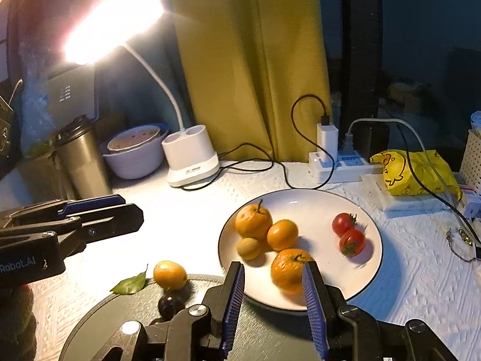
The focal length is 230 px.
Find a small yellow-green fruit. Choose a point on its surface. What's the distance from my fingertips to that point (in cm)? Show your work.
Where the fingertips would meet: at (274, 270), depth ≈ 12.9 cm
Small yellow-green fruit: at (249, 248), depth ≈ 23.9 cm
Forward = object depth − fingertip depth = 23.9 − 12.9 = 11.0 cm
Right of the fingertips ≈ -2.6 cm
Down from the fingertips ≈ 0.6 cm
Straight-line distance = √(forward² + right² + down²) = √(11.0² + (-2.6)² + 0.6²) = 11.3 cm
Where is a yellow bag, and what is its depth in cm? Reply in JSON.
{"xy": [399, 174], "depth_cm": 28.7}
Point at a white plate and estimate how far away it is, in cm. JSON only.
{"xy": [313, 203], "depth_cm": 30.1}
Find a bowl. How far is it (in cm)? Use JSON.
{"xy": [132, 151], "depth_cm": 34.2}
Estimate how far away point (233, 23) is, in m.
0.25
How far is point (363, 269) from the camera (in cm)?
21.6
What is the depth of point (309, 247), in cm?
25.8
